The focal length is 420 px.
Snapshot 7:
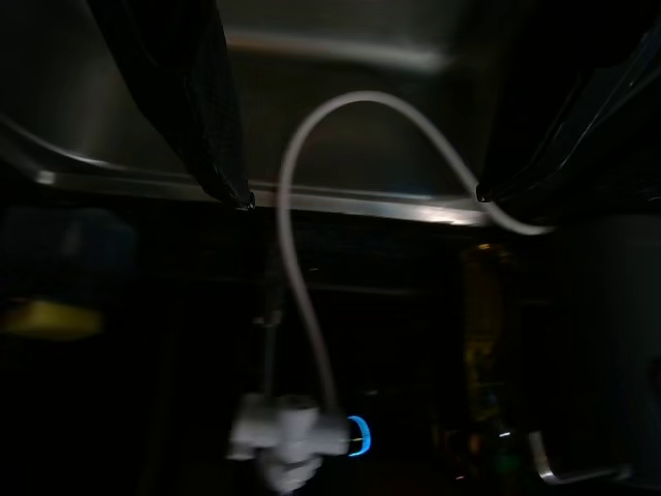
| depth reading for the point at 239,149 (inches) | 4 |
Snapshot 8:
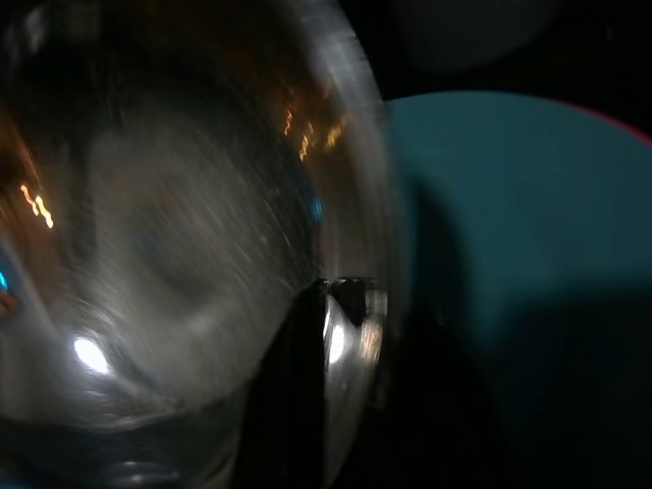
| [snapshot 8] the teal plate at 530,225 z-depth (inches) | 5 |
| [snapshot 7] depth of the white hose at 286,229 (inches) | 16 |
